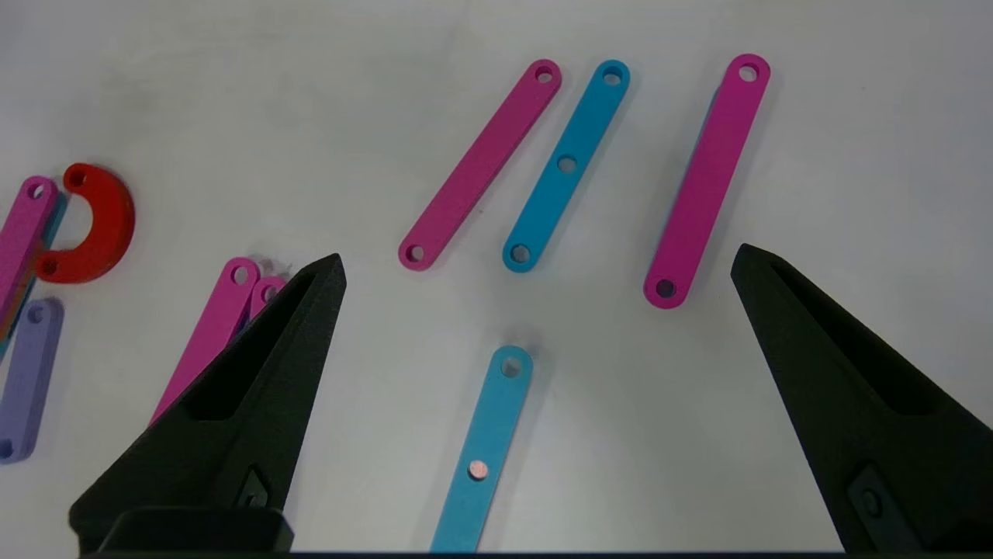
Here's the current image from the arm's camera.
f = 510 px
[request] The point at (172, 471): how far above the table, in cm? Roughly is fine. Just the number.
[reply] 18
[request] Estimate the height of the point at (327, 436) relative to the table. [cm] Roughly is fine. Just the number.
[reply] 0
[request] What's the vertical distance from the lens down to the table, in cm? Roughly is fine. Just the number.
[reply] 25
